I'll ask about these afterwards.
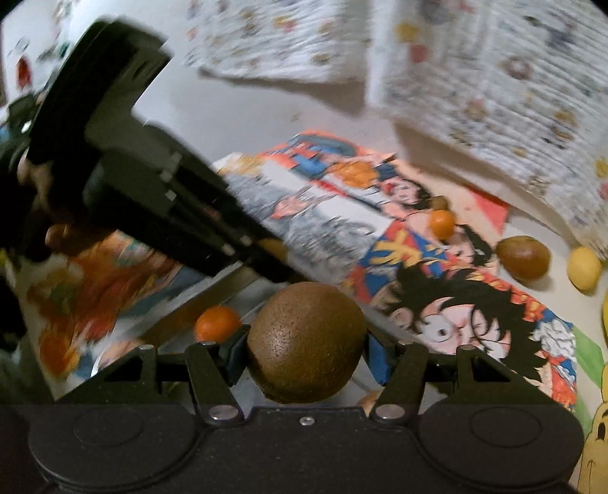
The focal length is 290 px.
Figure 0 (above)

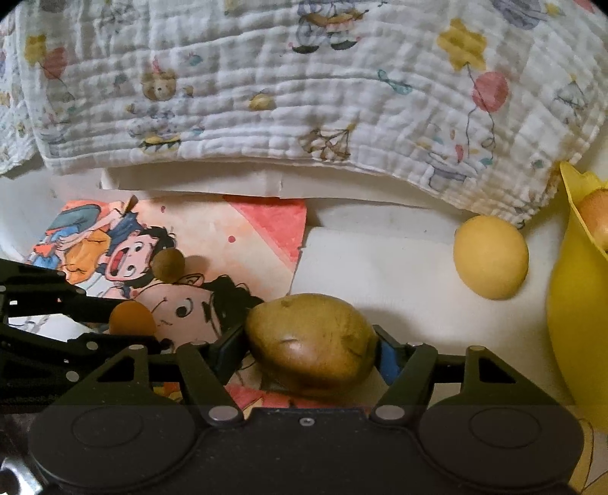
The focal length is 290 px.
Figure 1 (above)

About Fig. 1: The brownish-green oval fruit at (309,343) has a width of fifty-four millimetres.
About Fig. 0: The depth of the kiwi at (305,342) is one hundred twelve millimetres.
